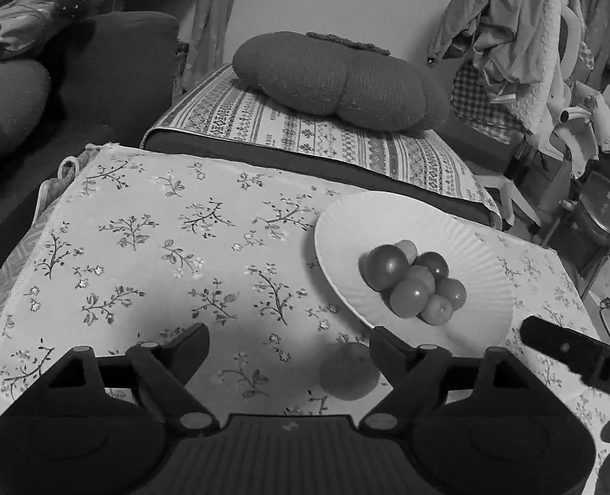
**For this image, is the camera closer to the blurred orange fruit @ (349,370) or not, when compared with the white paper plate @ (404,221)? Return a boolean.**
True

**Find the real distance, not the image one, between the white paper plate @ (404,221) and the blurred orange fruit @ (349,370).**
The real-world distance between the white paper plate @ (404,221) and the blurred orange fruit @ (349,370) is approximately 20.7 cm.

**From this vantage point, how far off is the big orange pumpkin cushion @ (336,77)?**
In this image, the depth of the big orange pumpkin cushion @ (336,77) is roughly 36.5 cm.

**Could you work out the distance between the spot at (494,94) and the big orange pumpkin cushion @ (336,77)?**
The spot at (494,94) and the big orange pumpkin cushion @ (336,77) sit about 82.1 cm from each other.

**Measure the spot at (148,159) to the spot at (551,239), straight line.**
Straight-line distance, the spot at (148,159) to the spot at (551,239): 172.4 cm.

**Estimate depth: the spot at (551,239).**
The spot at (551,239) appears at a camera distance of 124.8 cm.

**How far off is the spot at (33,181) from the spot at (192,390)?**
The direct distance between the spot at (192,390) and the spot at (33,181) works out to 27.3 cm.

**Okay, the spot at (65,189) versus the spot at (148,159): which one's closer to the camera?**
Of the spot at (65,189) and the spot at (148,159), the one in front from the camera's view is the spot at (65,189).

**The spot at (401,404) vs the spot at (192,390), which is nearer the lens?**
In this photo, of the spot at (401,404) and the spot at (192,390), the one closer to the camera is the spot at (401,404).

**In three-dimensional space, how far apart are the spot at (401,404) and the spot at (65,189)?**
From the spot at (401,404) to the spot at (65,189) it is 34.5 cm.

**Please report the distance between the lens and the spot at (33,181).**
The spot at (33,181) is at a depth of 23.3 cm.

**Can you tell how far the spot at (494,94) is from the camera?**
The picture puts the spot at (494,94) at a depth of 83.4 cm.

